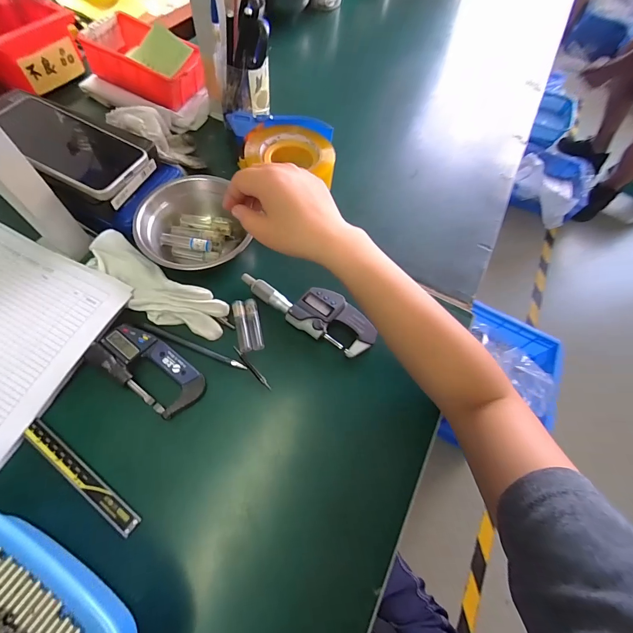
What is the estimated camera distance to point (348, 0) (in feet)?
2.844

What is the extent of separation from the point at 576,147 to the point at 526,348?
1.054 meters

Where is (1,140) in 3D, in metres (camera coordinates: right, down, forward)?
(-0.253, -0.141, 0.266)

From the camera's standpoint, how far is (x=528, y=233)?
4.129 feet

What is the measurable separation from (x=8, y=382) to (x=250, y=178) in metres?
0.291

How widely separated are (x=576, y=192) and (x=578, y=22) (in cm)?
99.4

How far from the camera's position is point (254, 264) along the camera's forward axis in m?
0.434

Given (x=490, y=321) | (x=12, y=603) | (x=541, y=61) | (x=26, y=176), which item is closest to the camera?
(x=12, y=603)

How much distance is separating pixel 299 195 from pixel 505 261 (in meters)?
1.341

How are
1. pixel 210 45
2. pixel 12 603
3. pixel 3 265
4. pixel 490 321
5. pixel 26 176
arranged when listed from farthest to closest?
pixel 490 321 > pixel 210 45 > pixel 3 265 > pixel 26 176 > pixel 12 603

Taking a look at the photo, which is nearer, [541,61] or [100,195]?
[100,195]

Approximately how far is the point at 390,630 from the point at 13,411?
459 millimetres

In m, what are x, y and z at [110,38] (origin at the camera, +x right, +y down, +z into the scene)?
(-0.300, -0.405, 0.482)

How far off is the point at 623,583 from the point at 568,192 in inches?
61.24

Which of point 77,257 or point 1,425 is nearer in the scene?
point 1,425

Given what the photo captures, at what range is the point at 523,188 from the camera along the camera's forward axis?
123.5cm

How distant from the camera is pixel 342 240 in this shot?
275 millimetres

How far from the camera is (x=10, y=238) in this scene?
1.245 feet

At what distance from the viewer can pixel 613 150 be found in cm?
124.8

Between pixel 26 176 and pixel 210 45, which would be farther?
pixel 210 45

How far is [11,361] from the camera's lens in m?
0.312

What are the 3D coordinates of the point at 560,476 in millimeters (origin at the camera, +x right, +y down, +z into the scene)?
(154, 100, 208)

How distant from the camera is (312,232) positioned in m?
0.278
